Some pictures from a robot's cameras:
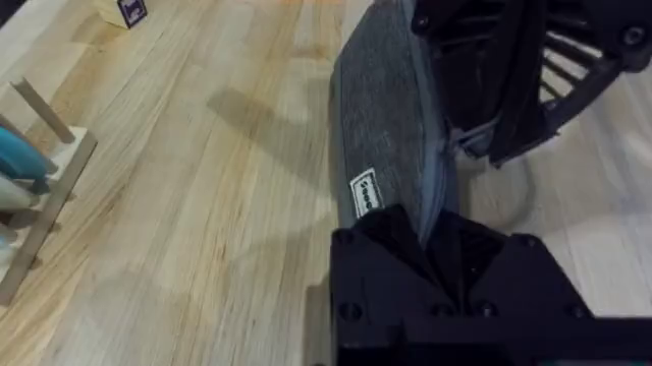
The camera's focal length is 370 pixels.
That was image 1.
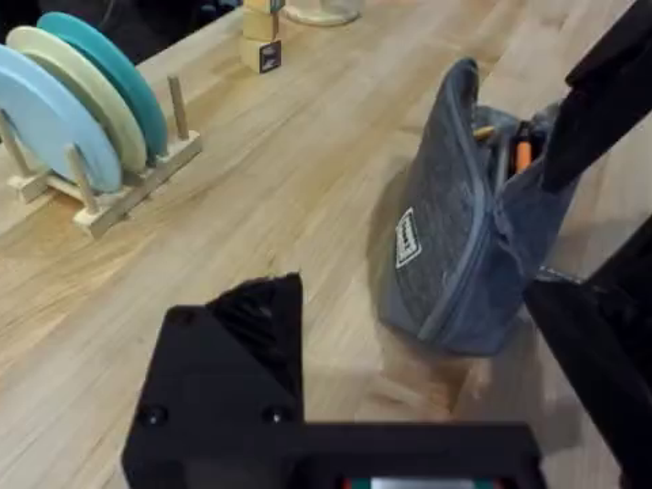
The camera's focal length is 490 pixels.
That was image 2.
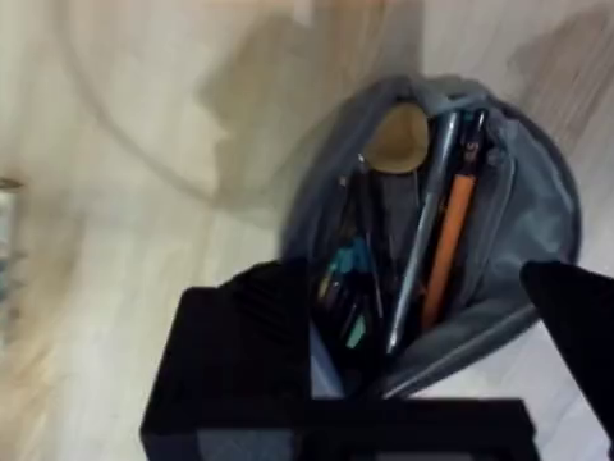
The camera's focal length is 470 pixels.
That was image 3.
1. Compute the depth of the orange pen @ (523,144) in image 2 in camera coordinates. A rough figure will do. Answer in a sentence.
The orange pen @ (523,144) in image 2 sits about 15 inches away.
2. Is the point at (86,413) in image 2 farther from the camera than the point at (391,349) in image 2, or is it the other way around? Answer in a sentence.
The point at (391,349) in image 2 sits farther back.
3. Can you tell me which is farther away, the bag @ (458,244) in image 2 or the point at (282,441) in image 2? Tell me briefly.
Looks like the bag @ (458,244) in image 2.
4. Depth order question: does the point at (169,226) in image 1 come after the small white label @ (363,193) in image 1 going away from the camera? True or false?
True
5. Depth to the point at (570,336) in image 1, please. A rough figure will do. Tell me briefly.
4 inches from the camera.
